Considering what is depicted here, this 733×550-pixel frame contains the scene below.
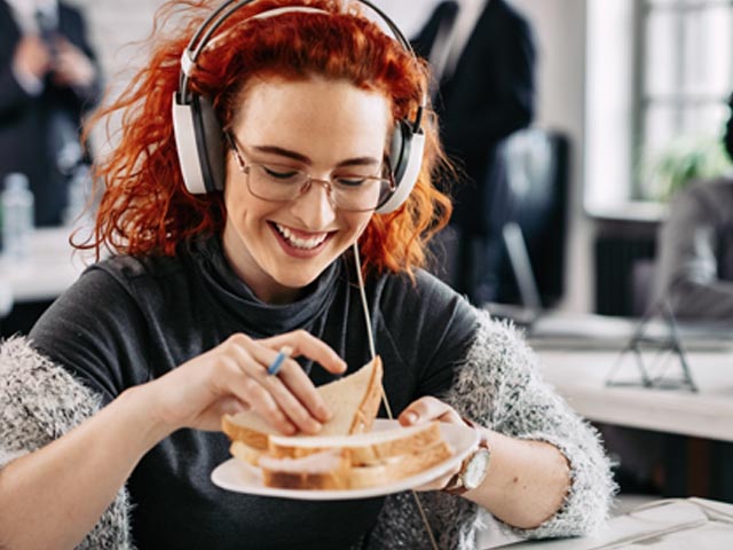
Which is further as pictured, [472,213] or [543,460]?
[472,213]

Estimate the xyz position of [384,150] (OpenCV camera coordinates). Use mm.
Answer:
(20, -138, 1293)

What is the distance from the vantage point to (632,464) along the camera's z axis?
2.25 metres

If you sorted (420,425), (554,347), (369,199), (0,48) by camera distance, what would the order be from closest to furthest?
(420,425) < (369,199) < (554,347) < (0,48)

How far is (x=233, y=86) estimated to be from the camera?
127cm

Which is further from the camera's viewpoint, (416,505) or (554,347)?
(554,347)

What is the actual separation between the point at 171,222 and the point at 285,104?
10.5 inches

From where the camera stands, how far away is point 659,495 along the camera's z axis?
7.57 ft

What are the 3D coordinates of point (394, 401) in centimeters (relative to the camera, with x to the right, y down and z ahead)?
(3, 15, 142)

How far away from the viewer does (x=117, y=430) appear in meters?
1.07

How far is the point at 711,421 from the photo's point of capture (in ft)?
6.14

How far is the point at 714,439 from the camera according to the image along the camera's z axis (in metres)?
2.05

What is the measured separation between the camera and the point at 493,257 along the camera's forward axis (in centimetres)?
526

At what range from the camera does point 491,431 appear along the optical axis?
4.25ft

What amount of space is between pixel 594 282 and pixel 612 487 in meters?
4.32

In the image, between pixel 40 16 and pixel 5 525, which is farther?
pixel 40 16

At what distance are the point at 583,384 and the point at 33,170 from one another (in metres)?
3.25

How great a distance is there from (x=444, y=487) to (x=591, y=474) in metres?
0.23

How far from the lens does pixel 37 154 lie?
4727mm

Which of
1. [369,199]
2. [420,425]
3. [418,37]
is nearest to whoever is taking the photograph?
[420,425]

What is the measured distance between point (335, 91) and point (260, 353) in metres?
0.33

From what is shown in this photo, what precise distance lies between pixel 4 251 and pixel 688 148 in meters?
2.92

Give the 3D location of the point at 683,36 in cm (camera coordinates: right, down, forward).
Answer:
(145, -109, 534)
